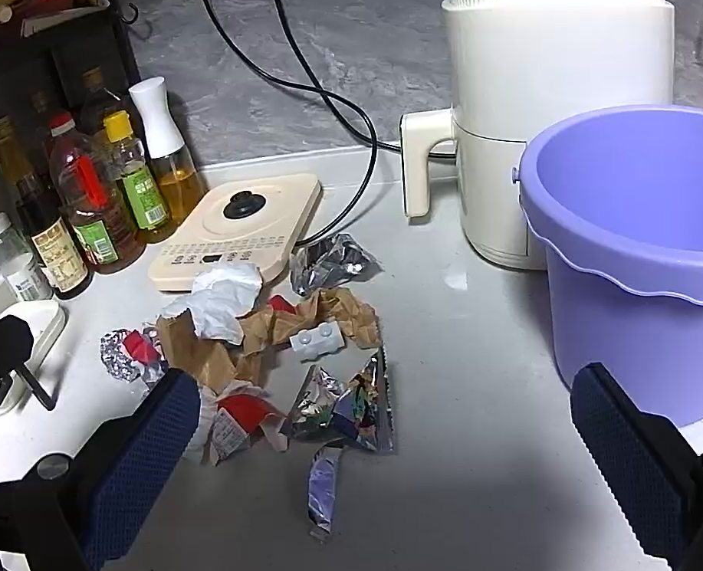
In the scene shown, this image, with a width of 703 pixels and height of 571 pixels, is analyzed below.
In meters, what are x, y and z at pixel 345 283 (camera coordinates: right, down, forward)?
(-0.006, -0.001, 0.466)

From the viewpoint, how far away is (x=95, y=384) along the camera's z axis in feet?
1.370

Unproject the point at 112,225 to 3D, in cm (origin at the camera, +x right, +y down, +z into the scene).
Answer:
(-31.1, -7.0, 55.3)

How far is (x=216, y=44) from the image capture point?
0.544m

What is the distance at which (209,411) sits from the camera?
34.4cm

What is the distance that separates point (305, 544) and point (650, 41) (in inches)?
16.75

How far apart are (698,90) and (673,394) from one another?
1.554 ft

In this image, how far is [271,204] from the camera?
574 millimetres

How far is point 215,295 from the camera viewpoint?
1.391ft

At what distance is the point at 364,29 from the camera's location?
1.660 ft

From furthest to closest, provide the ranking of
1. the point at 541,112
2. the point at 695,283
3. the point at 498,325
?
the point at 498,325 > the point at 541,112 > the point at 695,283

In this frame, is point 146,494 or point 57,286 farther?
point 57,286

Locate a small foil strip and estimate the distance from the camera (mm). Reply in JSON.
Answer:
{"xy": [321, 483], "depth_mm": 286}

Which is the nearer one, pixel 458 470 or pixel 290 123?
pixel 458 470

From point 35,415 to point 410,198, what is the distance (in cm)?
45.8

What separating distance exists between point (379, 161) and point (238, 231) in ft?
0.684

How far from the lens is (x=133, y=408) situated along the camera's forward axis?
0.384 m

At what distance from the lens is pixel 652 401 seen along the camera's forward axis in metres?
0.235

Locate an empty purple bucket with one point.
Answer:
[675, 245]
